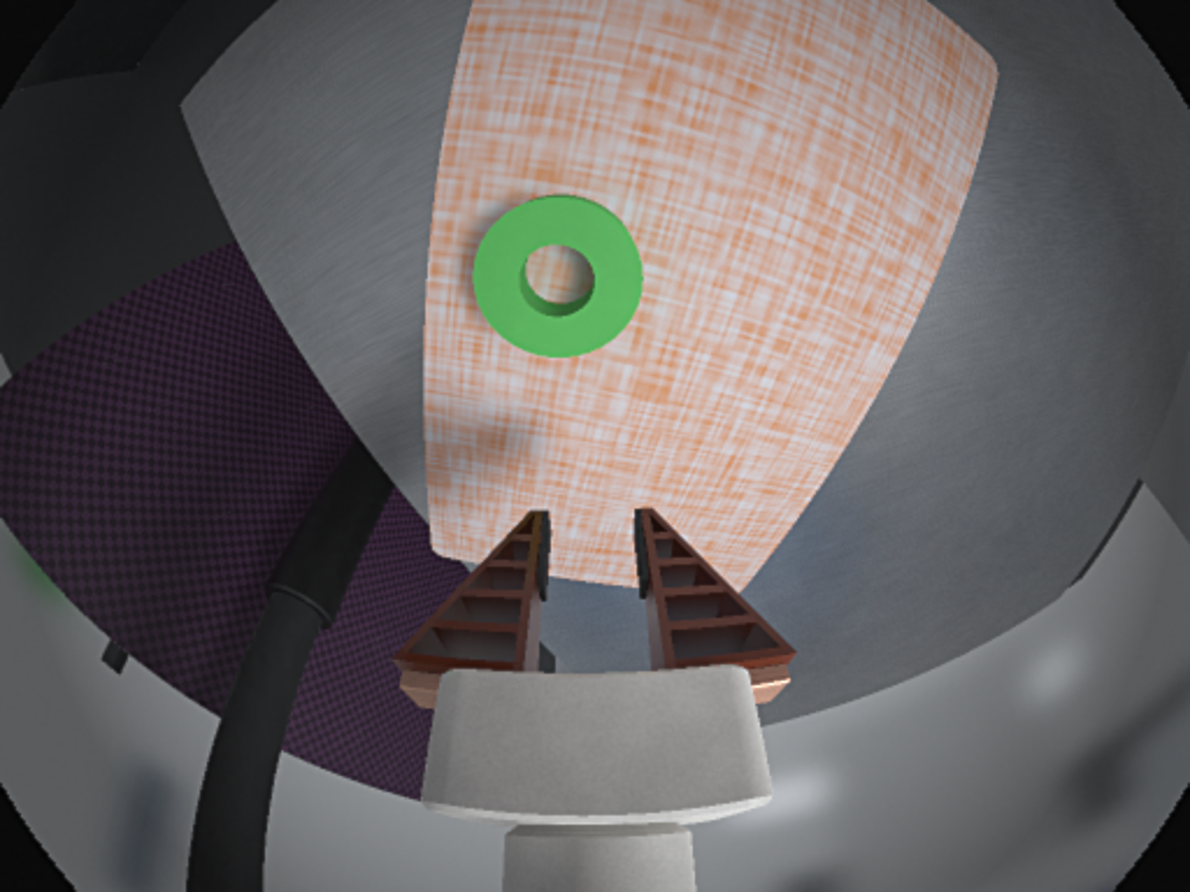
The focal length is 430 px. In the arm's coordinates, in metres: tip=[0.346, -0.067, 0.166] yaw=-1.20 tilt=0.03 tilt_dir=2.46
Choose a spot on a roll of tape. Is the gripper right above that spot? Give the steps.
Roll of tape: at (547, 317)
Going straight down, the gripper lands at: (594, 397)
Gap right in the picture ≈ -0.020 m
Gap up in the picture ≈ 0.052 m
Picture right, in the arm's axes = (cos(yaw), sin(yaw)) = (cos(-1.20), sin(-1.20)) = (0.362, -0.932)
Picture up, in the arm's axes = (-sin(yaw), cos(yaw)) = (0.932, 0.362)
Move = gap right × picture right + gap up × picture up = -0.020 × (0.362, -0.932) + 0.052 × (0.932, 0.362) = (0.041, 0.037) m
New position = tip + move = (0.346, -0.067) + (0.041, 0.037) = (0.387, -0.030) m
Length of the move = √(0.041² + 0.037²) = 0.055 m
Lined up (within 0.02 m)? 0.055 ≥ 0.02, so no
